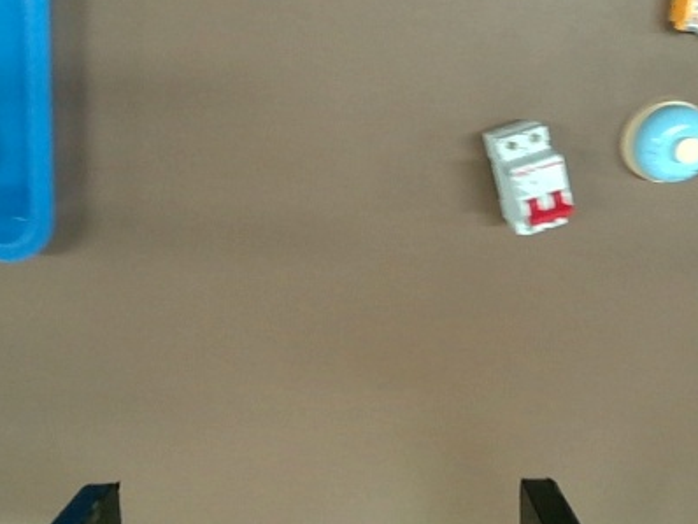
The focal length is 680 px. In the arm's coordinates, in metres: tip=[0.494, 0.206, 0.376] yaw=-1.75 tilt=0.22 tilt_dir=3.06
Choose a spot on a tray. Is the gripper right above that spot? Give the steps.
Tray: at (35, 86)
Where the gripper would land: (333, 160)
Gap right in the image ~ -0.201 m
Gap up in the image ~ 0.063 m
Image right, in the arm's axes = (cos(yaw), sin(yaw)) = (cos(-1.75), sin(-1.75)) = (-0.178, -0.984)
Image up, in the arm's axes = (-sin(yaw), cos(yaw)) = (0.984, -0.178)
Move = gap right * image right + gap up * image up = -0.201 * (-0.178, -0.984) + 0.063 * (0.984, -0.178) = (0.098, 0.187) m
Target = tip + move = (0.494, 0.206) + (0.098, 0.187) = (0.592, 0.393) m
Length of the move = sqrt(0.098**2 + 0.187**2) = 0.211 m
Lined up (within 0.02 m)? 0.211 >= 0.02, so no
